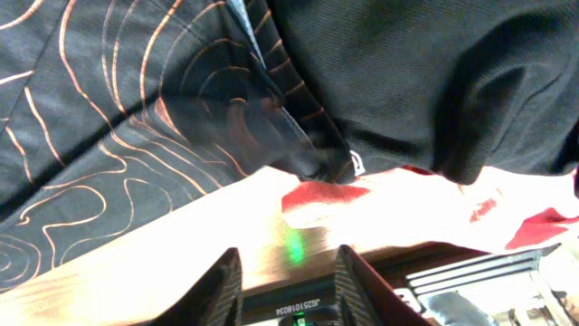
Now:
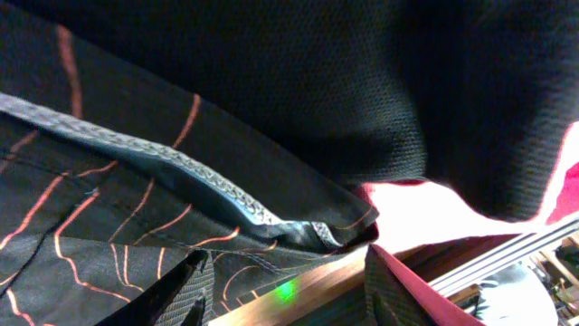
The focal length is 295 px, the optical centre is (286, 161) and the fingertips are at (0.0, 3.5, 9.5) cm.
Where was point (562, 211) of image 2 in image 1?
[518, 242]
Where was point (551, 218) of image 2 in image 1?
[509, 245]
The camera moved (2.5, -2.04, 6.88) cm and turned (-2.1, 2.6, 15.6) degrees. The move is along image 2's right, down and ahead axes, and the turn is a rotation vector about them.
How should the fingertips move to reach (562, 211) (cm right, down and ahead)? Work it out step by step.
Same point in image 1: (518, 242)
Lens distortion: small
Corrected for the turn = (518, 242) rotated by (2.1, -2.6, -15.6) degrees = (507, 167)
Parallax in x = 507 - 562 = -55 px
Pixels from centre = 507 - 286 = 221 px
Depth = (focal length × move right - pixels from centre × move ahead) / parallax = (295 × 2.5 - 221 × 6.88) / (-55) = (737.5 - 1520.48) / (-55) = -782.98 / (-55) = 14.2 cm
Right of the camera = (x - centre x) × depth / focal length = (562 - 286) × 14.2 / 295 = 13.3 cm
Down from the camera = (y - centre y) × depth / focal length = (211 - 161) × 14.2 / 295 = 2.4 cm
Offset = (right, down, depth) - fingertips = (13.3, 2.4, 14.2) - (0.0, 3.5, 9.5) = (13.3, -1.1, 4.7) cm
Between the fingers? no
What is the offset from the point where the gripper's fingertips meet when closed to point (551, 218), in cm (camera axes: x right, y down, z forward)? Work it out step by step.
Same point in image 1: (509, 245)
Lens distortion: small
Corrected for the turn = (509, 245) rotated by (2.1, -2.6, -15.6) degrees = (500, 172)
Parallax in x = 500 - 551 = -51 px
Pixels from centre = 500 - 286 = 214 px
Depth = (focal length × move right - pixels from centre × move ahead) / parallax = (295 × 2.5 - 214 × 6.88) / (-51) = (737.5 - 1472.32) / (-51) = -734.82 / (-51) = 14.4 cm
Right of the camera ≈ 13.1 cm
Down from the camera ≈ 2.8 cm
Offset = (right, down, depth) - fingertips = (13.1, 2.8, 14.4) - (0.0, 3.5, 9.5) = (13.1, -0.7, 4.9) cm
Between the fingers? no
